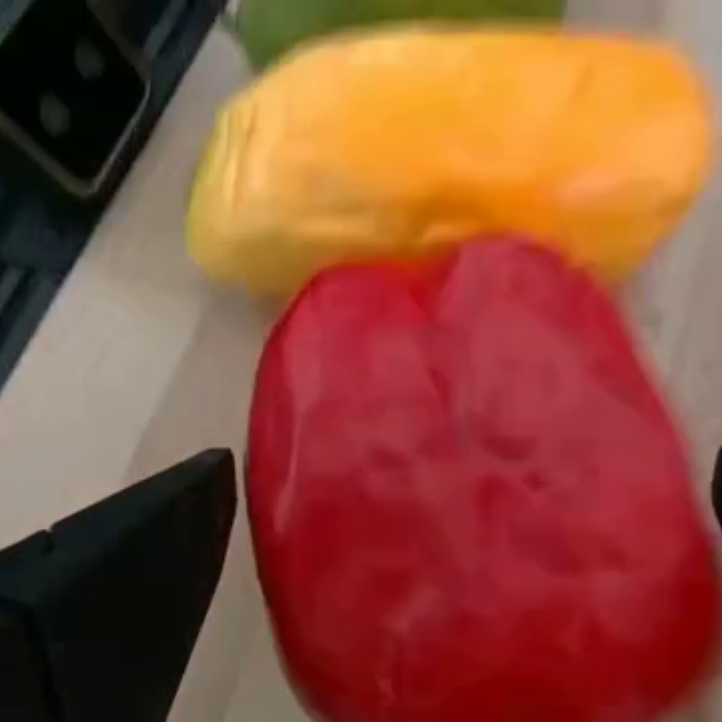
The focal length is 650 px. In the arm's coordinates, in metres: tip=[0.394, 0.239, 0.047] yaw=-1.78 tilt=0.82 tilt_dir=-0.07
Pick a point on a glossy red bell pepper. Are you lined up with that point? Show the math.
Glossy red bell pepper: pixel (466, 472)
Spot straight below the gripper: (472, 473)
Gap right in the picture ≈ 0.000 m
Gap up in the picture ≈ -0.005 m
Picture right, in the arm's axes = (cos(yaw), sin(yaw)) = (cos(-1.78), sin(-1.78)) = (-0.208, -0.978)
Picture up, in the arm's axes = (-sin(yaw), cos(yaw)) = (0.978, -0.208)
Move = gap right · picture right + gap up · picture up = 0.000 · (-0.208, -0.978) + (-0.005) · (0.978, -0.208) = (-0.005, 0.001) m
Target = tip + move = (0.394, 0.239) + (-0.005, 0.001) = (0.389, 0.240) m
Distance to move = √((-0.005)² + 0.001²) = 0.005 m
Lined up (within 0.02 m)? 0.005 < 0.02, so yes
